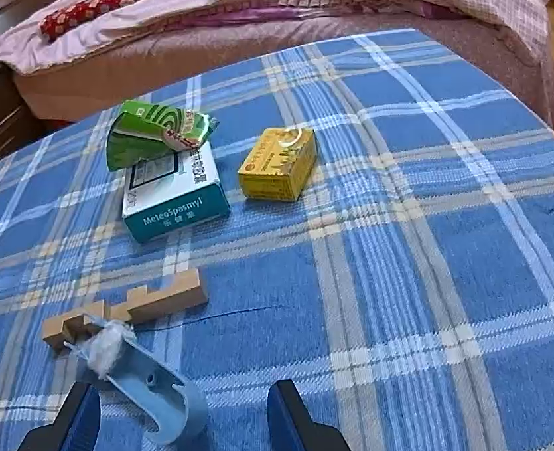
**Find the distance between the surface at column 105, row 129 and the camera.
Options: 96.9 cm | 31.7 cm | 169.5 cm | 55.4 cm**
31.7 cm

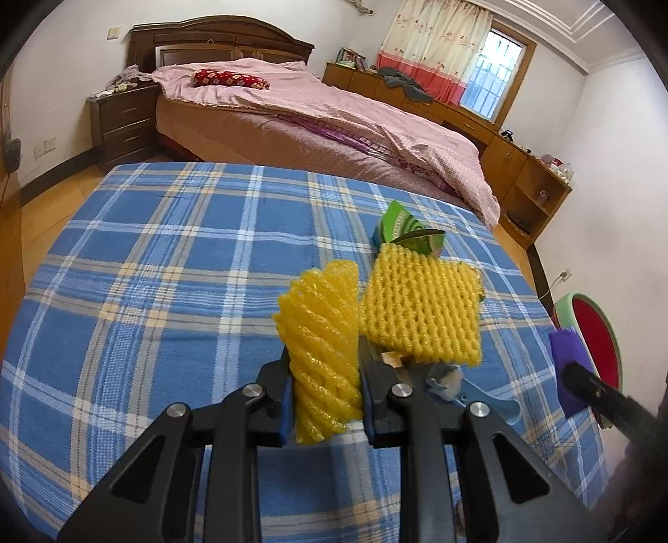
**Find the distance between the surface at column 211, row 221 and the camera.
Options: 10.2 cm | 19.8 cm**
19.8 cm

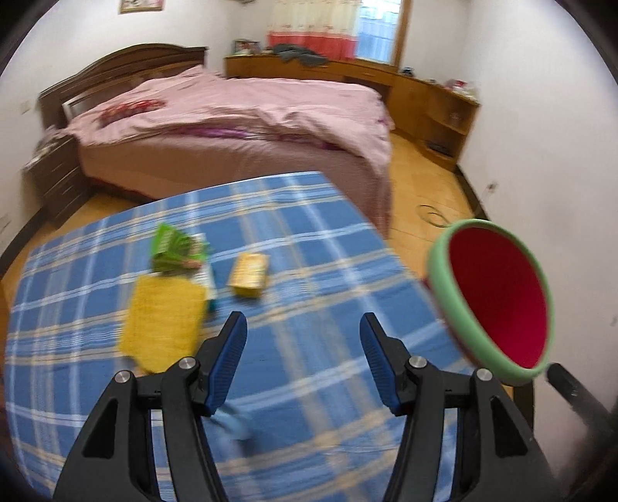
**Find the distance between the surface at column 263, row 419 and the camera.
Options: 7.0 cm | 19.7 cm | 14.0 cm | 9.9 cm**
14.0 cm

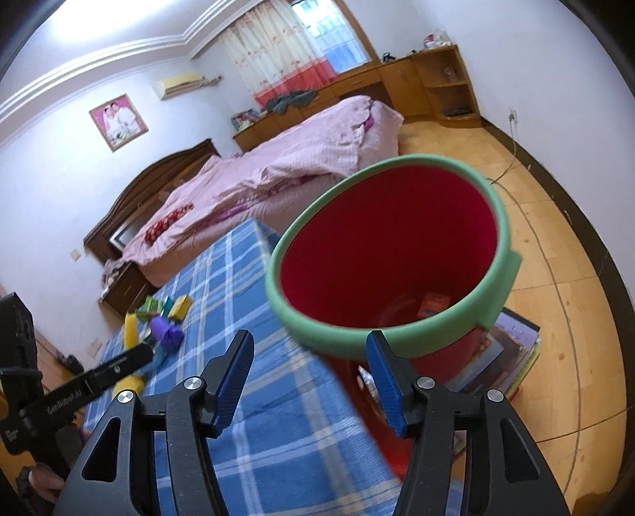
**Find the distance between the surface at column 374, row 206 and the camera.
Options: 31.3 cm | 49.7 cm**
31.3 cm

